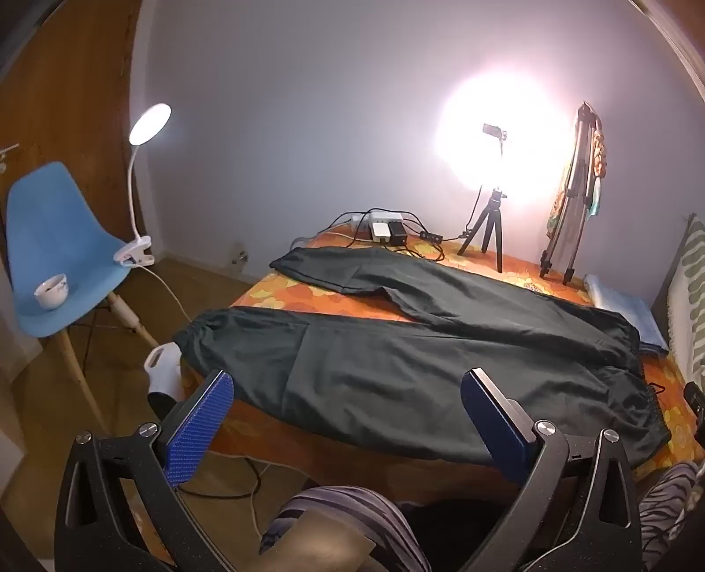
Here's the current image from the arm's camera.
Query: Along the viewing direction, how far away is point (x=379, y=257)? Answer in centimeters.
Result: 65 cm
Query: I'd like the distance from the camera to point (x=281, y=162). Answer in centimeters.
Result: 83 cm
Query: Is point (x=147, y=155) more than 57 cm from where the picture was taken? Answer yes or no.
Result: yes
